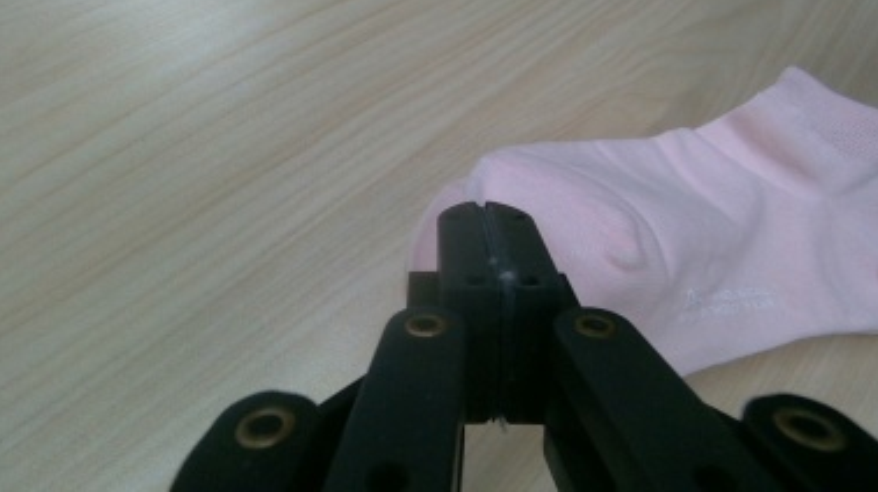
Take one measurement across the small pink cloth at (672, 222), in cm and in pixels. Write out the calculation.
True size ≈ 8.0 cm
Endpoints: (657, 137), (699, 368)
Size in the image = √((699 - 657)² + (368 - 137)²) = 235 px
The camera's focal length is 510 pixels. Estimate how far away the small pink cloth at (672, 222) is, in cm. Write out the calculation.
Distance from the camera = focal length · true size / size in the image = 510 · 8.0 / 235 = 17.4 cm
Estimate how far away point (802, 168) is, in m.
0.172
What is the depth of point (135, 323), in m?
0.148
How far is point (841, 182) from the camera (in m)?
0.170
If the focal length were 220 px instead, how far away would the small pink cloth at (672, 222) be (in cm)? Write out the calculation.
Distance from the camera = focal length · true size / size in the image = 220 · 8.0 / 235 = 7.5 cm
